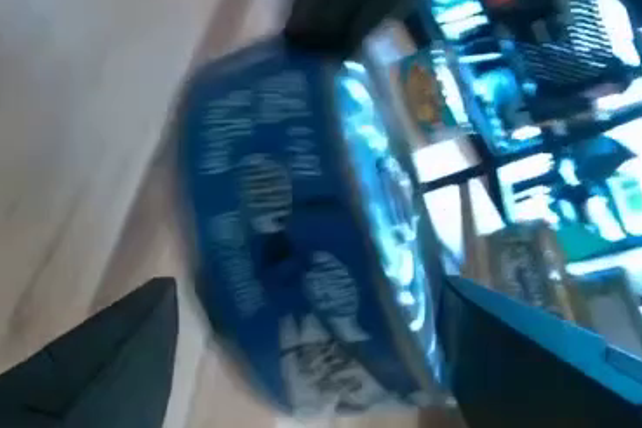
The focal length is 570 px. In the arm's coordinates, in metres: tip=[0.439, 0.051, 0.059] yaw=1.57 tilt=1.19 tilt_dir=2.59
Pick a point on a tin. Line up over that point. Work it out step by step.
Tin: pixel (301, 244)
Where the gripper would land: (87, 362)
Gap right in the picture ≈ -0.022 m (measured in the arm's xy plane; from this camera angle, the point appears right of the landing spot)
Gap up in the picture ≈ -0.001 m
Picture right, in the arm's axes = (cos(yaw), sin(yaw)) = (cos(1.57), sin(1.57)) = (0.001, 1.000)
Picture up, in the arm's axes = (-sin(yaw), cos(yaw)) = (-1.000, 0.001)
Move = gap right * picture right + gap up * picture up = -0.022 * (0.001, 1.000) + (-0.001) * (-1.000, 0.001) = (0.001, -0.022) m
New position = tip + move = (0.439, 0.051) + (0.001, -0.022) = (0.440, 0.029) m
Length of the move = sqrt(0.001^2 + (-0.022)^2) = 0.022 m
Lined up before the move (within 0.02 m)? 0.022 >= 0.02, so no
